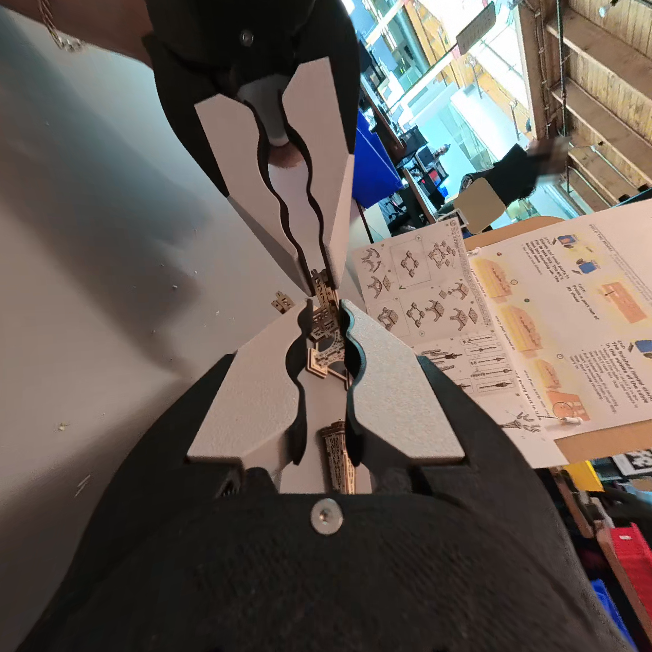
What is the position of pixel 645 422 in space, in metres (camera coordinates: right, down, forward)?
(0.370, 0.112, 0.317)

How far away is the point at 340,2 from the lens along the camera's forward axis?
0.117 metres

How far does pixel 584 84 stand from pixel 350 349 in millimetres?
7590

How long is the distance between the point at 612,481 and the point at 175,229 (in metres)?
3.586

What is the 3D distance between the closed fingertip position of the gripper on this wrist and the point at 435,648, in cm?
13.0

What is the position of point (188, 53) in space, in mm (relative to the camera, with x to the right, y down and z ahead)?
(-59, -118, 118)

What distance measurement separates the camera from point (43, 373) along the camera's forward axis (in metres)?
0.125

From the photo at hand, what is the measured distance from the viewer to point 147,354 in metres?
0.162

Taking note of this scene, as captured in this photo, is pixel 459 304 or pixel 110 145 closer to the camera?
pixel 110 145

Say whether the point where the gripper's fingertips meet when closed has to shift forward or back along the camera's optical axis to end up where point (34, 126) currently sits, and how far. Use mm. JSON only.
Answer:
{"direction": "forward", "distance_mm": 19}

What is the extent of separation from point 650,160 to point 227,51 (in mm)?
6706

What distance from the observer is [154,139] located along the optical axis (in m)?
0.246

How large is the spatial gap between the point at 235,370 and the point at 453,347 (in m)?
0.348

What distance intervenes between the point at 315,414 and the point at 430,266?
0.292 metres

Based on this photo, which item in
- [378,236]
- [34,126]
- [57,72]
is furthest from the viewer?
[378,236]

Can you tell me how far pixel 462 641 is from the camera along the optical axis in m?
0.037

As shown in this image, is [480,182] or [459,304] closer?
[459,304]

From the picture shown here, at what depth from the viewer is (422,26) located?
4.709 metres

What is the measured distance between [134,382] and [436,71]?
653.3 centimetres

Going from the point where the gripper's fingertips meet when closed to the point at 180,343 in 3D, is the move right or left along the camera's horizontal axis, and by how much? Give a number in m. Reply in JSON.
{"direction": "left", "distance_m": 0.096}

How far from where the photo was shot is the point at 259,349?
0.096 m

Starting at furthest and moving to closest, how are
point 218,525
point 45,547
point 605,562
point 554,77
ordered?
point 554,77 > point 605,562 > point 45,547 > point 218,525

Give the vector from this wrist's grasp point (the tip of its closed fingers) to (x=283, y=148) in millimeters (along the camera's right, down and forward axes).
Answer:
(-28, -102, 27)

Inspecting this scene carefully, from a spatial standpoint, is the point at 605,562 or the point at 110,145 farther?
the point at 605,562

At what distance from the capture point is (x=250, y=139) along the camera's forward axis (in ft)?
0.421

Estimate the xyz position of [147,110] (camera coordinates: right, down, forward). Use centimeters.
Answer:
(-16.6, -20.0, 25.5)

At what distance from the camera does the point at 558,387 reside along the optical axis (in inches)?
13.72
